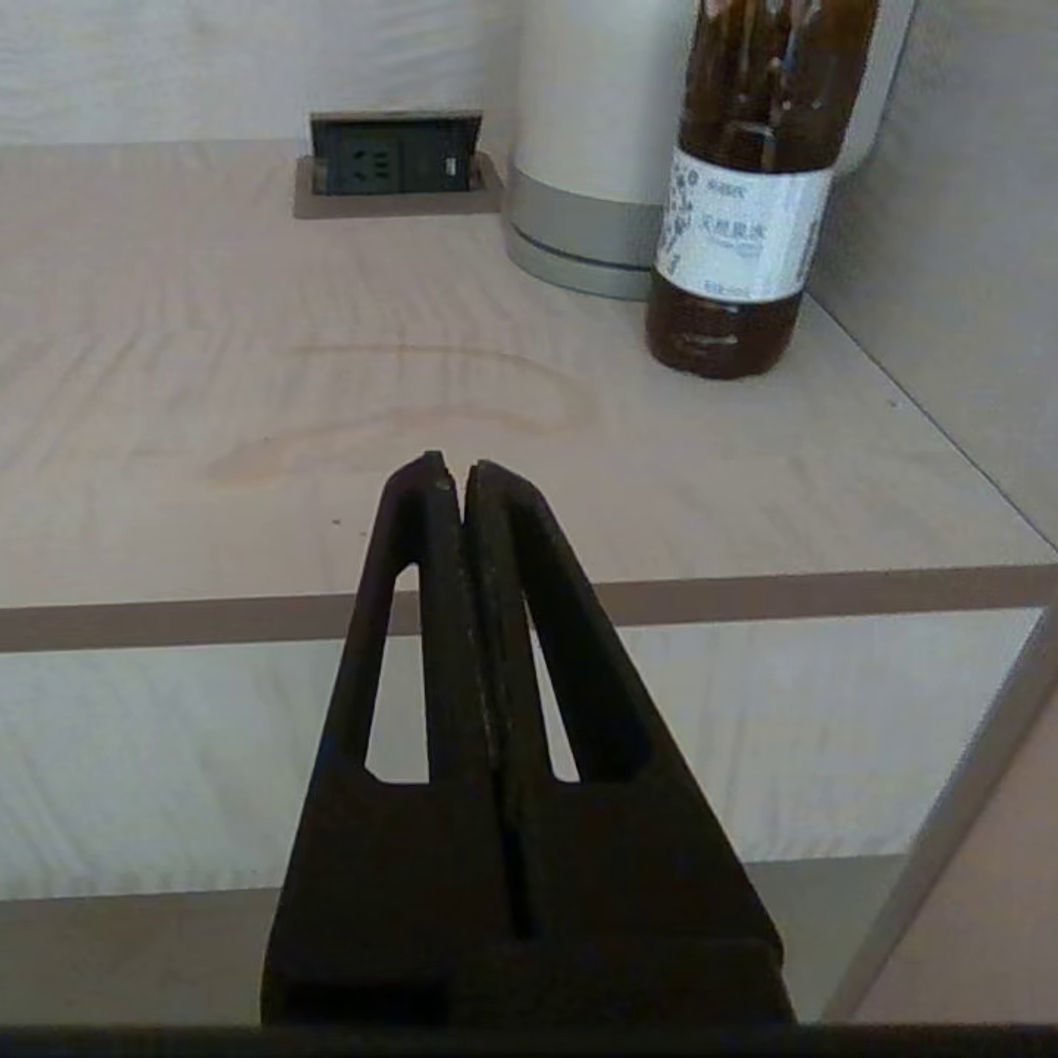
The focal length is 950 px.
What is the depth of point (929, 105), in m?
0.366
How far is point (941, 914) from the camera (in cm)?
42.1
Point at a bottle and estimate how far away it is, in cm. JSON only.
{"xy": [778, 53], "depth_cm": 32.4}
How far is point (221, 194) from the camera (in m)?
0.603
